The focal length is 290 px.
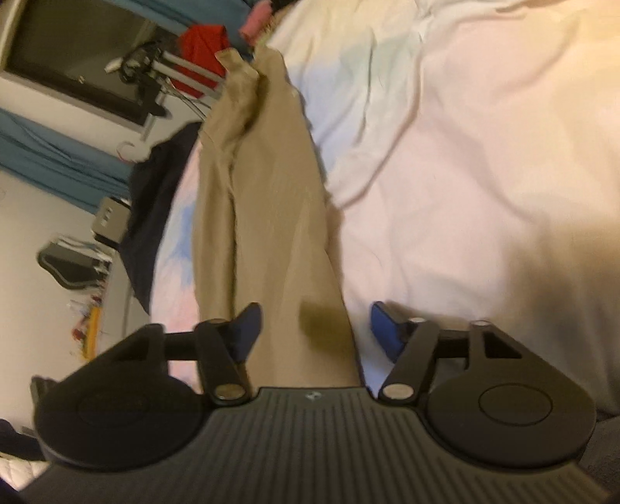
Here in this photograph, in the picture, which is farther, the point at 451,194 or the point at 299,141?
the point at 299,141

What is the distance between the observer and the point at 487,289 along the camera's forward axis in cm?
11.9

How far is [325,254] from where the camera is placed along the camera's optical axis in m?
0.208

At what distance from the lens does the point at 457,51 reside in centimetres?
14.8

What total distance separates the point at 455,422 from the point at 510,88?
0.561 ft

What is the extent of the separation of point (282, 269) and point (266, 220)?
59 millimetres

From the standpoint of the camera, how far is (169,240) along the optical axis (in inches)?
23.27

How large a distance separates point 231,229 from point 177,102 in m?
1.593

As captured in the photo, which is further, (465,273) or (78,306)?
(78,306)

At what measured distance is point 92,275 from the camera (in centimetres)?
135.8

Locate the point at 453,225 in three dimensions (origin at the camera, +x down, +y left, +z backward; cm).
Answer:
(-0.8, -7.6, -14.5)

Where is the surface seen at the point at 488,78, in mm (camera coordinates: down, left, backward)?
(-99, -105, -132)

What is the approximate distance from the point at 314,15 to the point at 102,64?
5.797 feet

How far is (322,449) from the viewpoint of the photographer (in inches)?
1.65

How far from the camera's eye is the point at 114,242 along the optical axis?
3.895ft

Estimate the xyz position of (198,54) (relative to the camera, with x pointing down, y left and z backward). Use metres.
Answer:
(-0.828, 0.516, -1.004)

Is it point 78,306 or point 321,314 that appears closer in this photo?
point 321,314

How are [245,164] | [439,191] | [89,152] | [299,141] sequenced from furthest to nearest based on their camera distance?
[89,152] > [245,164] > [299,141] > [439,191]

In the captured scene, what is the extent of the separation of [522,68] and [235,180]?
332 mm

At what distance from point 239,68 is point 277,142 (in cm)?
20.0

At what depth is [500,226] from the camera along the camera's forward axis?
12.2cm

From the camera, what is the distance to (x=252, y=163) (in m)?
0.333

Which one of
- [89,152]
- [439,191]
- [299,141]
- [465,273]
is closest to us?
[465,273]
